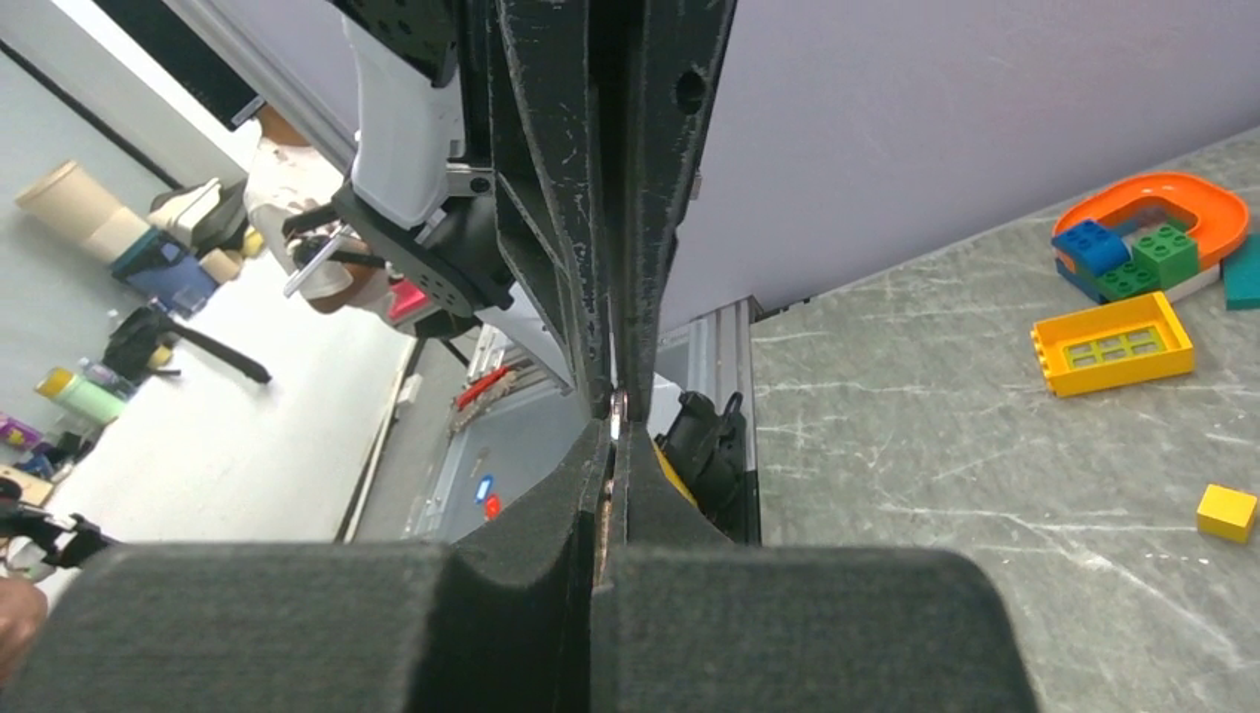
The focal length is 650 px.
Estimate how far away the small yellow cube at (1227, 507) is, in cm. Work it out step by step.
True size ≈ 3.2 cm
Opposite edges: (1220, 536), (1232, 490)
Apparent size = √((1232 − 1220)² + (536 − 490)²) = 48 px
Depth = focal length × true size ÷ apparent size = 650 × 3.2 ÷ 48 = 43.3 cm
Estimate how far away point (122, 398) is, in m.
2.207
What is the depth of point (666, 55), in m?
0.143
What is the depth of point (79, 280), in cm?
237.0
